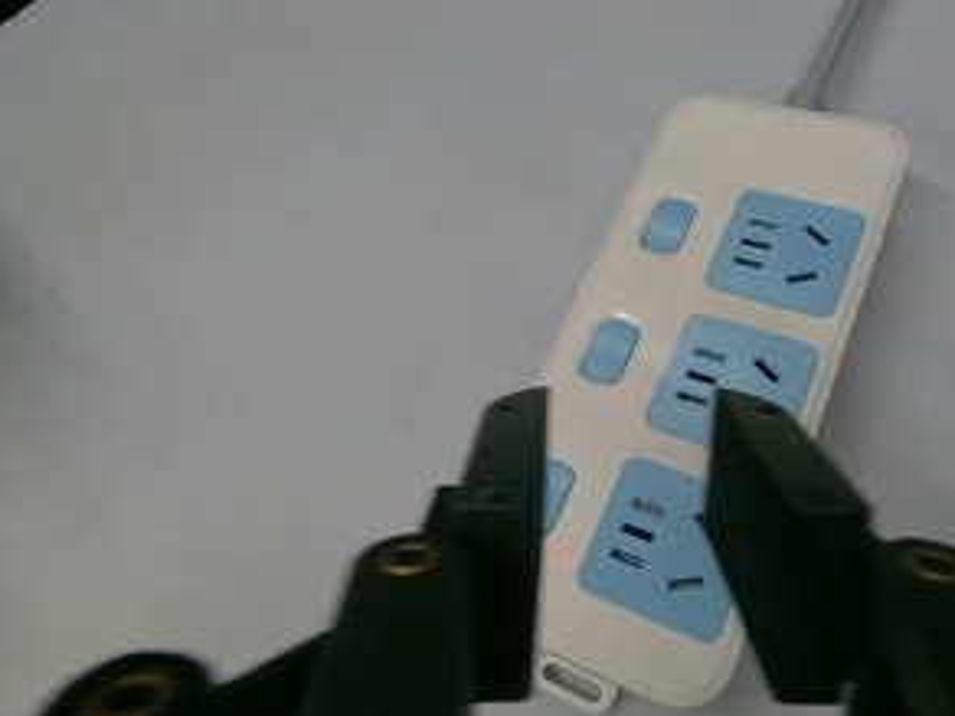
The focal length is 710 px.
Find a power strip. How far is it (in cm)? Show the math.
Position in the image: (714, 305)
Edges: (572, 705), (780, 109)
Size in the image = sqrt((780 - 572)^2 + (705 - 109)^2) = 631 px
Physical size ≈ 17.4 cm
Depth = focal length * physical size / size in the image = 710 * 17.4 / 631 = 19.6 cm
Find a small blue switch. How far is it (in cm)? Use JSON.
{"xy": [672, 217], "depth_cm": 20.0}
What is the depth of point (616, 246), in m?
0.200
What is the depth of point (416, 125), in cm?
27.9
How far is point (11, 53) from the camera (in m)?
0.370
